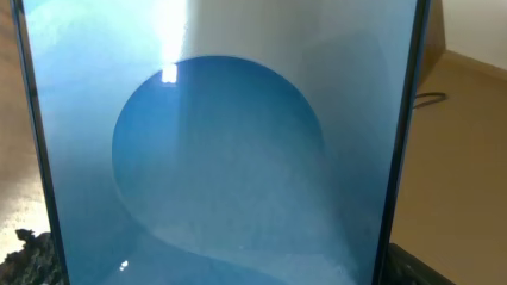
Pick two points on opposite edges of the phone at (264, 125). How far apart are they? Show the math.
Real size ≈ 7.3 cm
Endpoints: (33, 125), (407, 125)
Size in the image = 407 - 33 = 374 px
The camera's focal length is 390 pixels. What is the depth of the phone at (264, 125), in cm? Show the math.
Distance = focal length · real size / size in the image = 390 · 7.3 / 374 = 7.6 cm
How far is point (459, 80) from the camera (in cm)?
86.0
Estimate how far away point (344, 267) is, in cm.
8.7
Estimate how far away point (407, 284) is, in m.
0.079
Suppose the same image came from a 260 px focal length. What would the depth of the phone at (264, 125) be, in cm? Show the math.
Distance = focal length · real size / size in the image = 260 · 7.3 / 374 = 5.1 cm
